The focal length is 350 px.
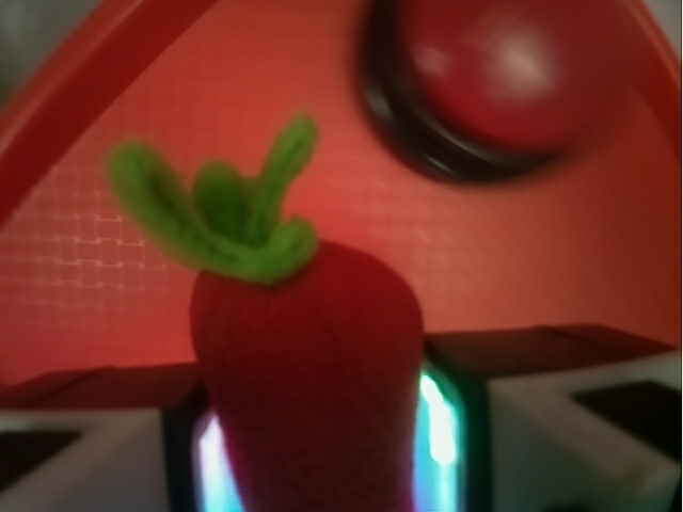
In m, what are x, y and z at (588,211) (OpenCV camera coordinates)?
(0.095, -0.018, 0.121)

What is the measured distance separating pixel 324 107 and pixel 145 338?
0.333 feet

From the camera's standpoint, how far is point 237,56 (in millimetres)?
109

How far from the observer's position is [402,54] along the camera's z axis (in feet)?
0.31

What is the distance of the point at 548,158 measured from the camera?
0.10 metres

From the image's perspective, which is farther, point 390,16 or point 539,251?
point 539,251

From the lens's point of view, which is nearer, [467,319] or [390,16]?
[390,16]

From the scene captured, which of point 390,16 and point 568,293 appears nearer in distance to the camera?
point 390,16

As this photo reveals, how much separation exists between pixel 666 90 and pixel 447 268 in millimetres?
106

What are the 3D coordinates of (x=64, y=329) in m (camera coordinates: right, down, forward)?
(-0.095, 0.025, 0.123)

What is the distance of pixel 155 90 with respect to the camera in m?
0.11

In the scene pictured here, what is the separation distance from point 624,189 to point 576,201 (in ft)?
0.07

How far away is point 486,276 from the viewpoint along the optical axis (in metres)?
0.12

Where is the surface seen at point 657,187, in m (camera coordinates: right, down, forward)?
(0.126, -0.028, 0.120)

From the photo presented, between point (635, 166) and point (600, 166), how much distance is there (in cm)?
1.6

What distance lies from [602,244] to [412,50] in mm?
98

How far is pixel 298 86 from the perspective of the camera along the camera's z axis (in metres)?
0.11

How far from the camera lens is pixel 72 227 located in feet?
0.38

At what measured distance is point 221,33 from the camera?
108mm

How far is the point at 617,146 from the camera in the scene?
4.62 inches

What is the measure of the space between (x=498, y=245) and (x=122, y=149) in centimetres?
13.2
